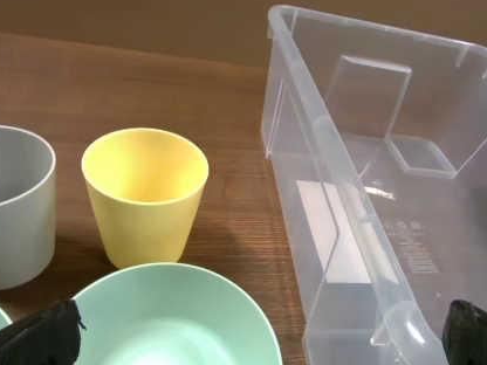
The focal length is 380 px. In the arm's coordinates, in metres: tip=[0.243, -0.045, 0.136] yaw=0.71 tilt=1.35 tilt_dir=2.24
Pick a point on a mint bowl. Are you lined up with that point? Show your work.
Mint bowl: pixel (176, 336)
Where the gripper would land if it went straight down: below the picture
Offset right in the picture ≈ -0.025 m
Offset up in the picture ≈ 0.074 m
Picture right, in the arm's axes = (cos(yaw), sin(yaw)) = (cos(0.71), sin(0.71)) = (0.758, 0.652)
Picture up, in the arm's axes = (-sin(yaw), cos(yaw)) = (-0.652, 0.758)
Move = offset right × picture right + offset up × picture up = -0.025 × (0.758, 0.652) + 0.074 × (-0.652, 0.758) = (-0.067, 0.040) m
New position = tip + move = (0.243, -0.045) + (-0.067, 0.040) = (0.176, -0.005) m
Distance to move = √((-0.067)² + 0.040²) = 0.078 m
Lined up (within 0.02 m)? 0.078 ≥ 0.02, so no
